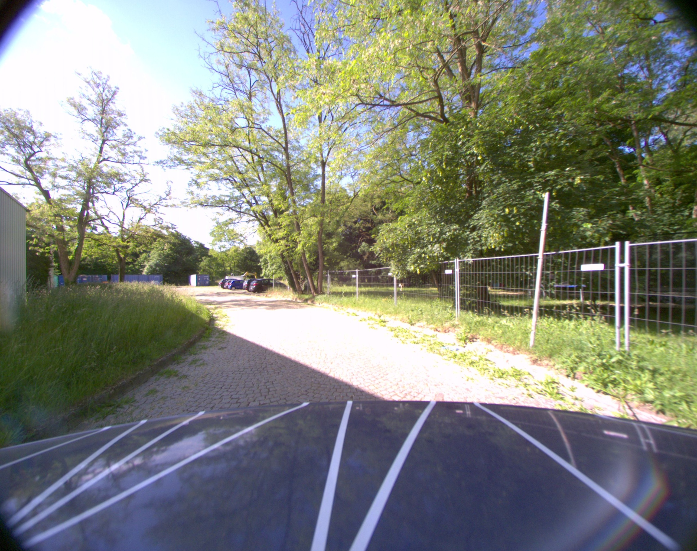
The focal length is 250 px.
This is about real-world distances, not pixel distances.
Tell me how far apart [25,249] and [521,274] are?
18169 millimetres

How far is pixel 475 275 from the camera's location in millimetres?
8291

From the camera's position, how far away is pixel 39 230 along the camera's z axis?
14399 millimetres

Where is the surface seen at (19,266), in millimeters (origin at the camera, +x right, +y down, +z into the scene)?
(-12492, -327, 9505)

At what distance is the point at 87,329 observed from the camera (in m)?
4.27

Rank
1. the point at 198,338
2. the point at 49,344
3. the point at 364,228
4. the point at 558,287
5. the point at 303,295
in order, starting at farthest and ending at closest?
the point at 364,228, the point at 303,295, the point at 198,338, the point at 558,287, the point at 49,344

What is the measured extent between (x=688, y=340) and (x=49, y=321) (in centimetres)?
1329

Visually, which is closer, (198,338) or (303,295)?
(198,338)

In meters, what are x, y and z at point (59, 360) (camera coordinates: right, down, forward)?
(-3.98, 1.18, 3.43)

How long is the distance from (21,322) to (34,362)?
1.57 m

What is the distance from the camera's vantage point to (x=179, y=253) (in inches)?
2595

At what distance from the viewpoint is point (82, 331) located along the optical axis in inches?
158

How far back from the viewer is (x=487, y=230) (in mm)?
5663

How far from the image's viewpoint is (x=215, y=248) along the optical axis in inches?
2658

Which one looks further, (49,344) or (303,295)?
(303,295)

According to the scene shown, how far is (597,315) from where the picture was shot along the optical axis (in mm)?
9395

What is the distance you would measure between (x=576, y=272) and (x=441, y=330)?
3.76m

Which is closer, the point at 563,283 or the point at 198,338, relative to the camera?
the point at 563,283

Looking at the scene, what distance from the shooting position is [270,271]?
54.4m

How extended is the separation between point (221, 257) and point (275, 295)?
52.8 meters

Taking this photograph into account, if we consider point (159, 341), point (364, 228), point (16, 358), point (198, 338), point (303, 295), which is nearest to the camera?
point (16, 358)

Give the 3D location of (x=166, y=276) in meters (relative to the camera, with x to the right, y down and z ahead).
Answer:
(-43.71, 0.15, 59.78)

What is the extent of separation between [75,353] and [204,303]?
1650cm
